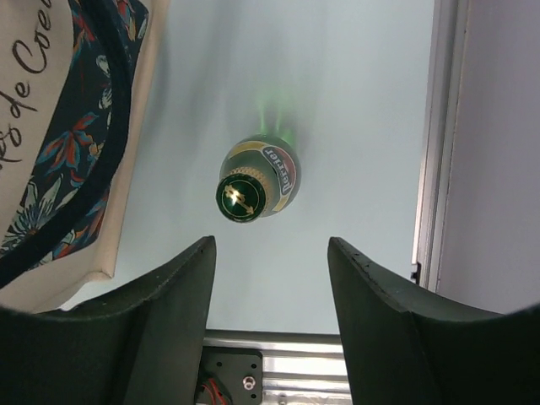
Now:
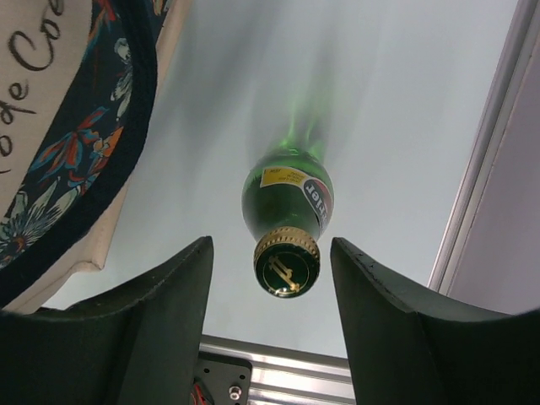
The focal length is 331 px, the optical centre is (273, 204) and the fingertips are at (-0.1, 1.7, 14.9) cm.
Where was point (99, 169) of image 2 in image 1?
[94, 172]
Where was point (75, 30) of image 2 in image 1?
[61, 43]
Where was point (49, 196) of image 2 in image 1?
[55, 192]
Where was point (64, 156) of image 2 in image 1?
[64, 154]
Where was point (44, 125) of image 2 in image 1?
[45, 122]
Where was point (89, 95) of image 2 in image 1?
[80, 99]
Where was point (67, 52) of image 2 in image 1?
[56, 60]
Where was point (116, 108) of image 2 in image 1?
[106, 116]
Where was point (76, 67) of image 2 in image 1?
[65, 73]
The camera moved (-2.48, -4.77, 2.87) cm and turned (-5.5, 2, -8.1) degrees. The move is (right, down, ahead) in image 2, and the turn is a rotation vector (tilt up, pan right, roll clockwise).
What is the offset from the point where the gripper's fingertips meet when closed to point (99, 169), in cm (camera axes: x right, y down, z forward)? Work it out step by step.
In image 1: (94, 172)
Lens distortion: small
With the camera's turn undone = (94, 172) rotated by (5.5, -2, 8.1) degrees = (84, 112)
Shift in y = 112 - 169 = -57 px
Pixels from centre = 112 - 204 = -92 px
Depth = (focal length × move down - pixels from centre × move ahead) / shift = (331 × (-4.77) - (-92) × 2.87) / (-57) = (-1578.87 - (-264.04)) / (-57) = -1314.83 / (-57) = 23.1 cm
Right of the camera = (x - centre x) × depth / focal length = (99 - 273) × 23.1 / 331 = -12.1 cm
Down from the camera = (y - centre y) × depth / focal length = (169 - 204) × 23.1 / 331 = -2.4 cm
From the fingertips = (right, down, depth) - fingertips = (-12.1, -2.4, 23.1) - (-0.1, 1.7, 14.9) = (-12.0, -4.1, 8.2) cm
Would the fingertips close on that exact spot? no
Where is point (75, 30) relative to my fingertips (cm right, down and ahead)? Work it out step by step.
In image 1: (61, 43)
Lens distortion: small
With the camera's turn undone = (61, 43) rotated by (5.5, -2, 8.1) degrees = (61, -35)
Shift in y = -35 - 30 = -65 px
Pixels from centre = -35 - 204 = -239 px
Depth = (focal length × move down - pixels from centre × move ahead) / shift = (331 × (-4.77) - (-239) × 2.87) / (-65) = (-1578.87 - (-685.93)) / (-65) = -892.94 / (-65) = 13.7 cm
Right of the camera ≈ -8.3 cm
Down from the camera ≈ -7.3 cm
From the fingertips = (right, down, depth) - fingertips = (-8.3, -7.3, 13.7) - (-0.1, 1.7, 14.9) = (-8.2, -9.0, -1.2) cm
Would the fingertips close on that exact spot? no
